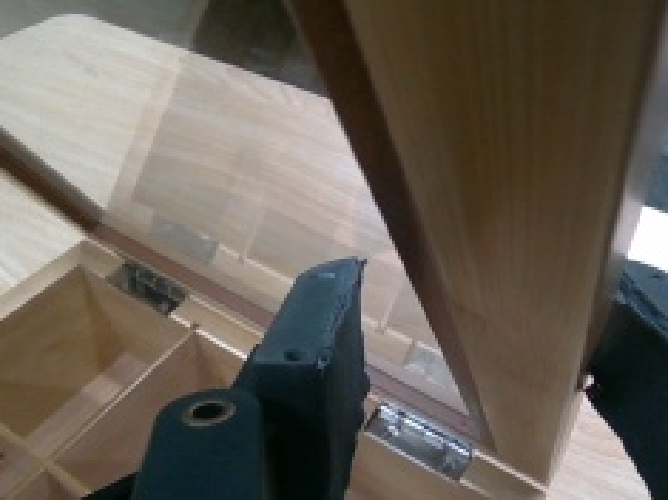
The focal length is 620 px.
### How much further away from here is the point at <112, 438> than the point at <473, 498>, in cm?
Around 4.2 centimeters

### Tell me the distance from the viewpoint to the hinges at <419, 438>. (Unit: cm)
Around 21.4 centimeters

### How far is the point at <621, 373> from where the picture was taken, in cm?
Around 8.3 centimeters

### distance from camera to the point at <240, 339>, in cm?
Around 25.2 centimeters

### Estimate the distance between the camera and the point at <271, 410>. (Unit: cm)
Around 7.3 centimeters

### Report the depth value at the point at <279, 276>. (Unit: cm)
Around 25.0 centimeters

